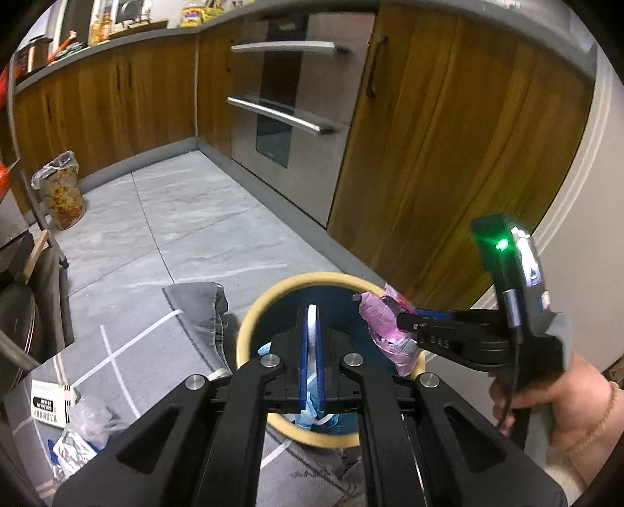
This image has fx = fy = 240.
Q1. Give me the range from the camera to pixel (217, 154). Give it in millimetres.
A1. 1091

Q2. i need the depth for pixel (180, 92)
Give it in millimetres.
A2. 942

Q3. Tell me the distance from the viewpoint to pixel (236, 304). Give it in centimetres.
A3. 61.2

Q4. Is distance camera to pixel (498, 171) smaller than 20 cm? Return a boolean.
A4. false

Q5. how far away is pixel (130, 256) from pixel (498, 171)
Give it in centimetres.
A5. 101.5

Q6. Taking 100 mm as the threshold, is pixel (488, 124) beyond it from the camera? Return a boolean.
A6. true

